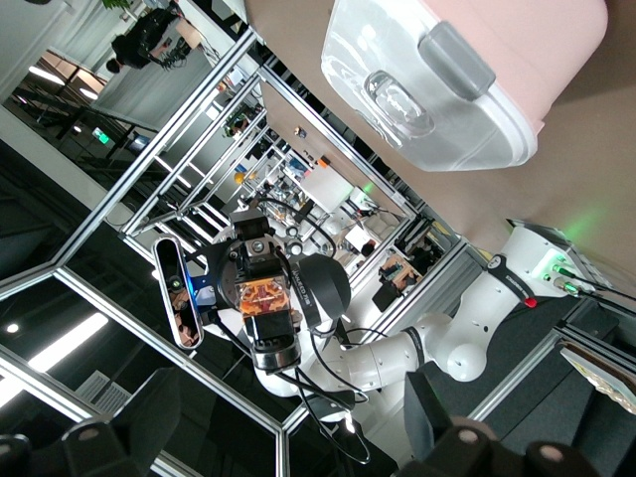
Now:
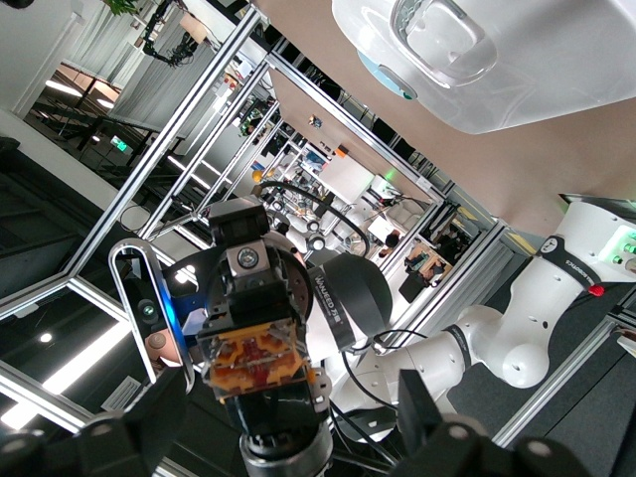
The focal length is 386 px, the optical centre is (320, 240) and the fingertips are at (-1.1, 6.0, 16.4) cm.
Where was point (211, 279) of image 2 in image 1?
[222, 264]
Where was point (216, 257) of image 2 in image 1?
[224, 249]
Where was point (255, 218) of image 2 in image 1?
[261, 223]
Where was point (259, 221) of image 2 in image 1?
[264, 225]
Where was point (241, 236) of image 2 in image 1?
[253, 234]
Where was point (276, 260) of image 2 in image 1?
[273, 249]
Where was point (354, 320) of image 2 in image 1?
[320, 304]
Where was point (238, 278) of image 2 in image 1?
[252, 257]
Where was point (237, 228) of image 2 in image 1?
[250, 229]
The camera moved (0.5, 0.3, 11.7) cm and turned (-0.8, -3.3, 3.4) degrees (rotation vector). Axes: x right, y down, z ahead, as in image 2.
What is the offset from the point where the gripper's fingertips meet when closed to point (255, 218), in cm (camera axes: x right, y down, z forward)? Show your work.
Same point in image 1: (261, 223)
Lens distortion: small
Corrected for the turn = (261, 223) rotated by (0.8, 3.3, -3.4) degrees = (282, 221)
Parallax in x = 282 − 255 = 27 px
Pixels from centre = 282 − 320 = -38 px
Depth = (focal length × move right − pixels from centre × move ahead) / parallax = (386 × 0.5 − (-38) × 11.7) / 27 = (193 − (-444.6)) / 27 = 637.6 / 27 = 23.6 cm
Right of the camera = (x − centre x) × depth / focal length = (255 − 320) × 23.6 / 386 = -4.0 cm
Down from the camera = (y − centre y) × depth / focal length = (218 − 240) × 23.6 / 386 = -1.3 cm
Offset = (right, down, depth) − fingertips = (-4.0, -1.3, 23.6) − (-1.1, 6.0, 16.4) = (-2.9, -7.3, 7.2) cm
Between the fingers? no
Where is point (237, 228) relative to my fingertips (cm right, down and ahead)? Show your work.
Same point in image 1: (250, 229)
Lens distortion: small
Corrected for the turn = (250, 229) rotated by (0.8, 3.3, -3.4) degrees = (272, 227)
Parallax in x = 272 − 237 = 35 px
Pixels from centre = 272 − 320 = -48 px
Depth = (focal length × move right − pixels from centre × move ahead) / parallax = (386 × 0.5 − (-48) × 11.7) / 35 = (193 − (-561.6)) / 35 = 754.6 / 35 = 21.6 cm
Right of the camera = (x − centre x) × depth / focal length = (237 − 320) × 21.6 / 386 = -4.6 cm
Down from the camera = (y − centre y) × depth / focal length = (228 − 240) × 21.6 / 386 = -0.7 cm
Offset = (right, down, depth) − fingertips = (-4.6, -0.7, 21.6) − (-1.1, 6.0, 16.4) = (-3.5, -6.7, 5.2) cm
Between the fingers? no
